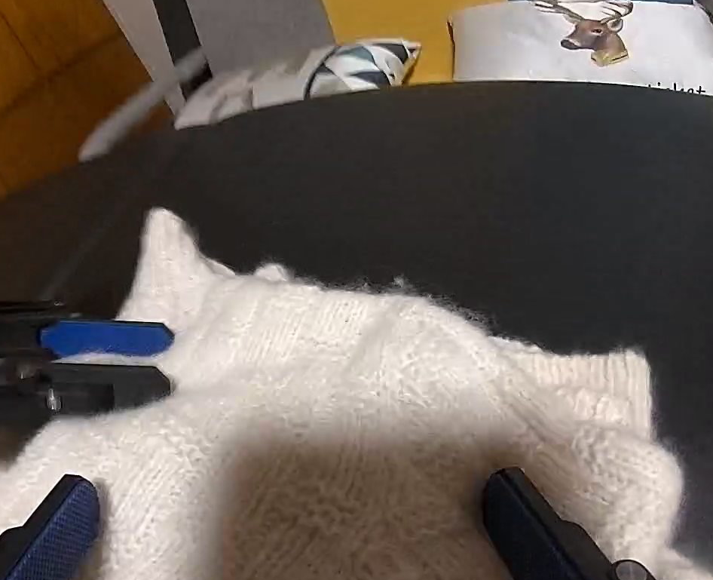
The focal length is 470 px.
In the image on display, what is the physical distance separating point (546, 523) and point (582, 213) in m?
0.15

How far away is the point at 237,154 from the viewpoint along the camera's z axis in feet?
1.19

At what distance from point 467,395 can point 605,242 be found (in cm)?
10.3

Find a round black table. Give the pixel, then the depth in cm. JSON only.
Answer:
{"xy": [598, 204], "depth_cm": 19.6}

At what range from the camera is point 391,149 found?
28.6 cm

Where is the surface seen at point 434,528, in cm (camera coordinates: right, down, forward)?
(2.0, 5.5, 9.9)

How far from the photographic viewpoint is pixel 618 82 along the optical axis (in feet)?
1.72

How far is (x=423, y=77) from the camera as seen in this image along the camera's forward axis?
2.929ft

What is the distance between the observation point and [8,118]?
3.335 ft

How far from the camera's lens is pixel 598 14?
0.56 meters

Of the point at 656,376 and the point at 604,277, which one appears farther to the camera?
the point at 604,277

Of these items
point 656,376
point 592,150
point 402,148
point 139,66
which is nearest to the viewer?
point 656,376

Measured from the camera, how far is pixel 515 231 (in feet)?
0.65

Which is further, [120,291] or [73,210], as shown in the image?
[73,210]

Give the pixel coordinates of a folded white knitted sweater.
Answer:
(371,415)

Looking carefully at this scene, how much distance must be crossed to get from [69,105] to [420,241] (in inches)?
57.84

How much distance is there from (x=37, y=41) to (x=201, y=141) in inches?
47.36

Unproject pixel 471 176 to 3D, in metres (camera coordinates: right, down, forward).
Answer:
(0.062, -0.061, 0.239)

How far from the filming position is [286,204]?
0.27 metres

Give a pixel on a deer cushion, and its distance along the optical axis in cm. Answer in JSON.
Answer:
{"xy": [590, 38], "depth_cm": 54.9}
